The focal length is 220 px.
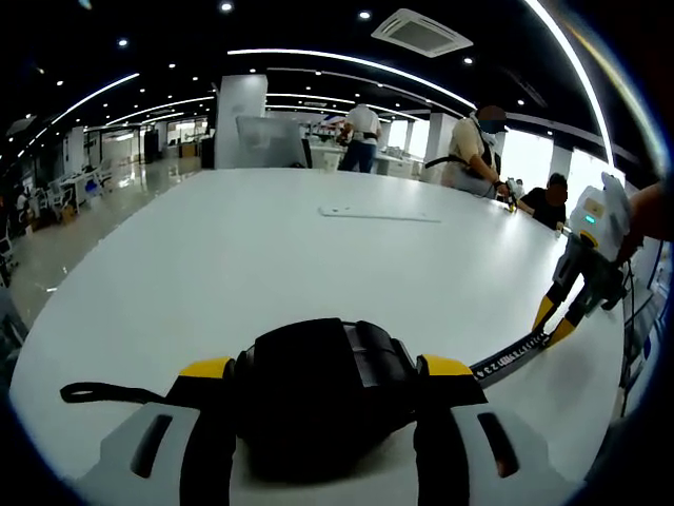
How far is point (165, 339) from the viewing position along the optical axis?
6.27 inches

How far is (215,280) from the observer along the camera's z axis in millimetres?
247

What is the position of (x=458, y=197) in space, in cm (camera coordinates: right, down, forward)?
(57.5, -25.2, 84.7)

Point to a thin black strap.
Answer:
[95,393]

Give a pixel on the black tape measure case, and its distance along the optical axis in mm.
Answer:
[316, 395], 65 mm

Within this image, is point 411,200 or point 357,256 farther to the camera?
point 411,200

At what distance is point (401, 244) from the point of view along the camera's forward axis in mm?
376

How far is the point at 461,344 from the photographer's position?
0.185m

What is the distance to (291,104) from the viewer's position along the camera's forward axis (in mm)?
5257

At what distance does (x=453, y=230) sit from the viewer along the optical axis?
1.540ft

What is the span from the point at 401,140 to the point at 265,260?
653.8cm

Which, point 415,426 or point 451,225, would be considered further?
point 451,225

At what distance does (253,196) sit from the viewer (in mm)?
559

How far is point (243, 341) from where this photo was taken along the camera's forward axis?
17.9 centimetres

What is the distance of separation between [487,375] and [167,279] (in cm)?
38.2

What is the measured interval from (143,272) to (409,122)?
265.89 inches

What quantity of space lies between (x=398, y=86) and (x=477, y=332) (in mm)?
5244

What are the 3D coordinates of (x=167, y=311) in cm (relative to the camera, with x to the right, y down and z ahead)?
(-17.9, 6.3, 19.1)

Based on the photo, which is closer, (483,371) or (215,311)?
(483,371)
